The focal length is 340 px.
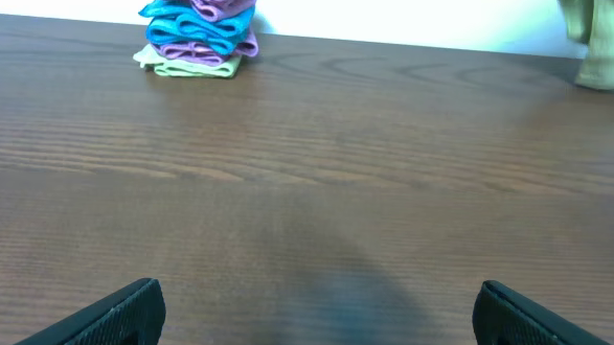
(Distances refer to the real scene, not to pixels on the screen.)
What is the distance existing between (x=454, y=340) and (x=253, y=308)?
0.452ft

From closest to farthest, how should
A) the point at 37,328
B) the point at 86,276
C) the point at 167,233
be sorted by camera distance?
the point at 37,328 → the point at 86,276 → the point at 167,233

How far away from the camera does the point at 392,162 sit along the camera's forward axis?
0.356 meters

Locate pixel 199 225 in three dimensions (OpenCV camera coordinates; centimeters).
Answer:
(-8.8, 4.4, 28.1)

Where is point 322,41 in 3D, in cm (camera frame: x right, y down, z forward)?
(2.7, -22.1, 57.4)

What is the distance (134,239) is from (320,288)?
0.149m

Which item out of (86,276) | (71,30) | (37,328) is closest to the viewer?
(37,328)

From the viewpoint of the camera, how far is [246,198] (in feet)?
1.003

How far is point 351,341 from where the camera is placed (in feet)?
0.722

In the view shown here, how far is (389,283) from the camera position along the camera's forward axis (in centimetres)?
25.2

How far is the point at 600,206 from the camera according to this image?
1.070ft

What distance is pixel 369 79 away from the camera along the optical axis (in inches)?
19.12

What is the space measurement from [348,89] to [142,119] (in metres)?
0.258

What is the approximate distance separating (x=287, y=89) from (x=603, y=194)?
375 millimetres

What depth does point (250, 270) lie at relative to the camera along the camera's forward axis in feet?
0.833

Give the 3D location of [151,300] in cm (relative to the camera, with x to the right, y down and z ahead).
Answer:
(-4.1, 3.4, 9.1)

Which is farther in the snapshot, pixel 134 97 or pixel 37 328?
pixel 134 97

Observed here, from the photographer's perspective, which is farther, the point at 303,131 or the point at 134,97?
the point at 134,97

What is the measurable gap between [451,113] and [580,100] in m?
0.222

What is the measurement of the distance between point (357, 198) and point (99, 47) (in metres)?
0.447

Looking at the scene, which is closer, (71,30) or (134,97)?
(134,97)

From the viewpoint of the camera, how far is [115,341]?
0.248 feet

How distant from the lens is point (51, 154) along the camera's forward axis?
1.090ft
